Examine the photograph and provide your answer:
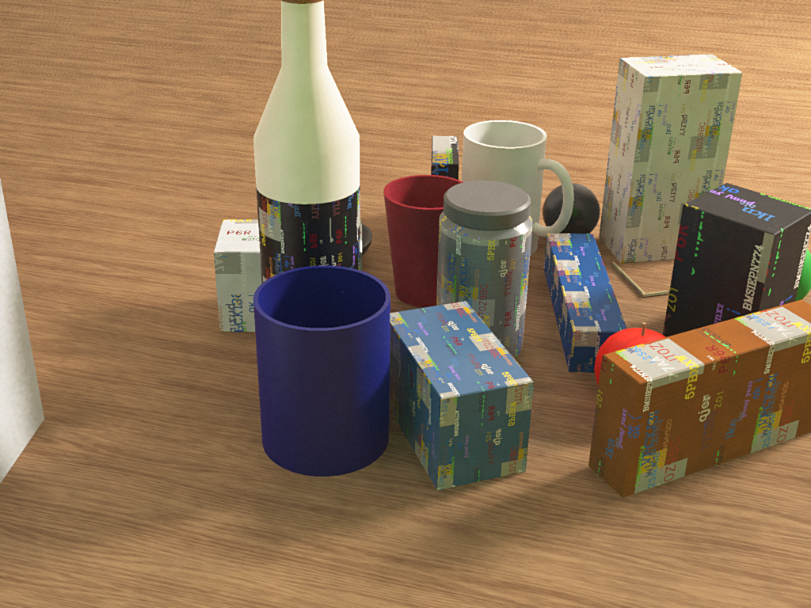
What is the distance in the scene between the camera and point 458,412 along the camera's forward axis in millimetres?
667

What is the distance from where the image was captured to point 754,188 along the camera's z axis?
1.170m

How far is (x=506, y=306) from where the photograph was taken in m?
0.799

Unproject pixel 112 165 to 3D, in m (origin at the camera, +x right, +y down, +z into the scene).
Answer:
(-0.337, -0.159, 1.198)

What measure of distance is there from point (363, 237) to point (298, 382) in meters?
0.348

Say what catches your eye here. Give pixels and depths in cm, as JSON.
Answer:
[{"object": "jar", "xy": [487, 255], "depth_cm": 77.3}, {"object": "hex key", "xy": [636, 286], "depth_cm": 94.8}]

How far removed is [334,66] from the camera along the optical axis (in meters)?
1.571

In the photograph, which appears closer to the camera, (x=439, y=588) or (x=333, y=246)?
(x=439, y=588)

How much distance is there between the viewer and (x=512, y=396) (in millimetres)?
676

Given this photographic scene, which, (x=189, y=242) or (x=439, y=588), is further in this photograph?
(x=189, y=242)

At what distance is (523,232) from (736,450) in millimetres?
218

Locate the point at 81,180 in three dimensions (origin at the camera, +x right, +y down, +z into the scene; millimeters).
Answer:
(-361, -138, 1159)

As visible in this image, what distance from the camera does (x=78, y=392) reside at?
0.789 m

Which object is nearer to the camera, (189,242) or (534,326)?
(534,326)

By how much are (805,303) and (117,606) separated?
50.3 cm

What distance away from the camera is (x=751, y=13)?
6.294ft

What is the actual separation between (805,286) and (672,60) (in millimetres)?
239

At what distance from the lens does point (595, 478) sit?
70.7cm
